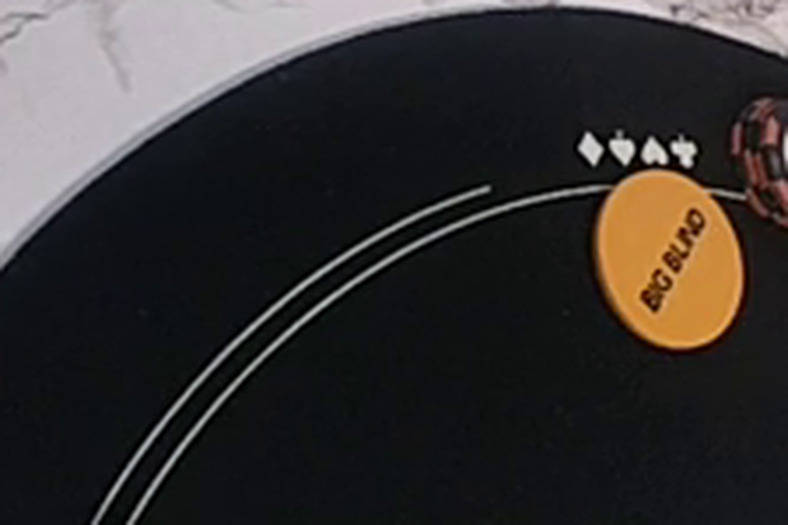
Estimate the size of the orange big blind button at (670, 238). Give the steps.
Real size ≈ 4.8 cm
Edges: (670, 173), (670, 348)
Size in pixels = 348 − 173 = 175 px
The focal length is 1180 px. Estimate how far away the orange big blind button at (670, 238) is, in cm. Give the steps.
Distance = focal length × real size ÷ size in pixels = 1180 × 4.8 ÷ 175 = 32.4 cm
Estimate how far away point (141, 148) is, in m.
0.249
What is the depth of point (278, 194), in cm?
26.3
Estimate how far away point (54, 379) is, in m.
0.231
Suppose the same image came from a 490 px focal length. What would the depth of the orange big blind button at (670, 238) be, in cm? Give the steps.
Distance = focal length × real size ÷ size in pixels = 490 × 4.8 ÷ 175 = 13.4 cm
